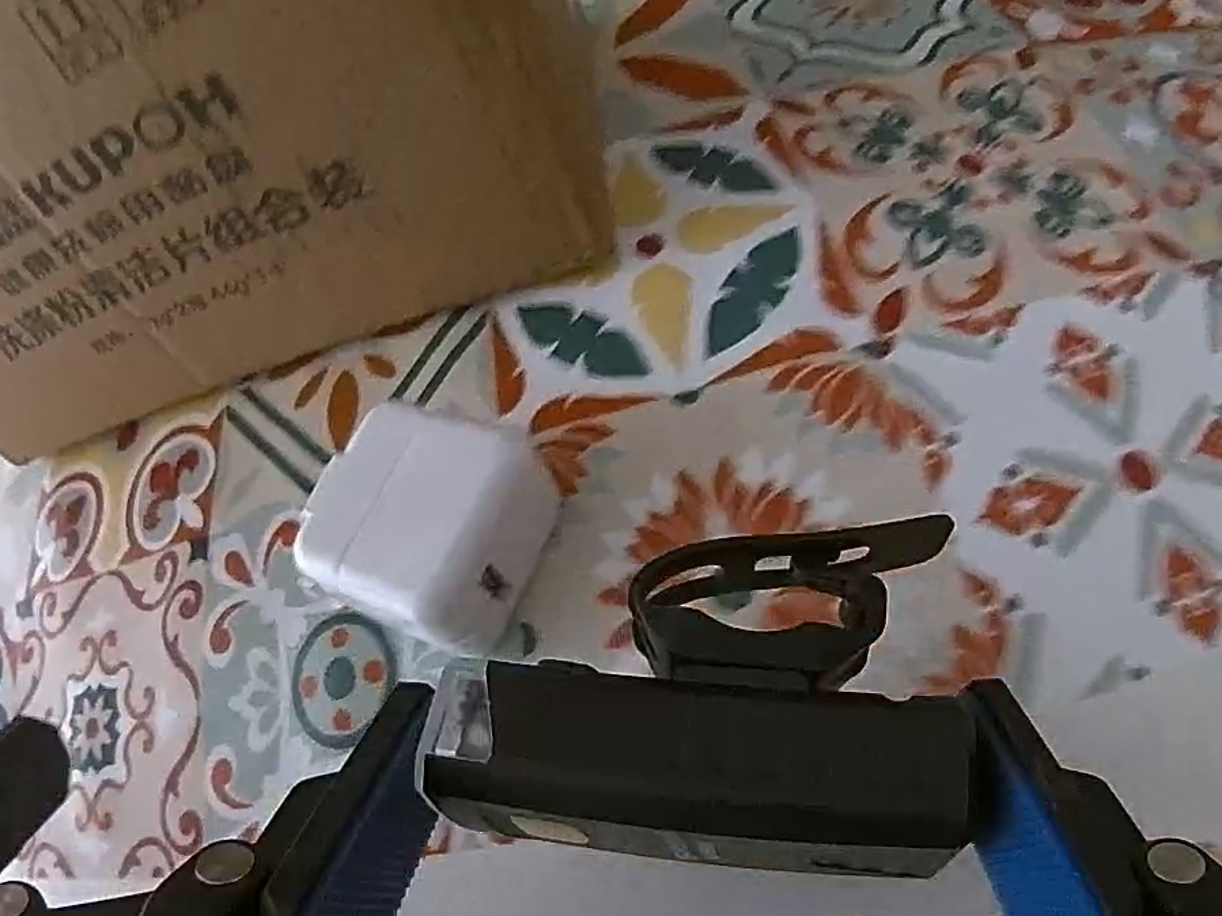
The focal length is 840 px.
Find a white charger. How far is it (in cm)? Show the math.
Location: (430, 529)
Opposite edges: (381, 622), (475, 421)
Size in pixels = √((475 - 381)² + (622 - 421)²) = 222 px
Physical size ≈ 4.4 cm
Distance from the camera = focal length × physical size / size in pixels = 840 × 4.4 / 222 = 16.6 cm
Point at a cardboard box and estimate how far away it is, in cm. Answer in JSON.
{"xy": [212, 182], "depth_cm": 15.9}
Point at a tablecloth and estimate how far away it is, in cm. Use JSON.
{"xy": [1164, 427], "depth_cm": 16.6}
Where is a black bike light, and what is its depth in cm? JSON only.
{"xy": [702, 787], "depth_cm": 9.4}
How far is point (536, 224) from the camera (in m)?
0.194
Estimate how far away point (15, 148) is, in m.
0.131
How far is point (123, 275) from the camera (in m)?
0.174
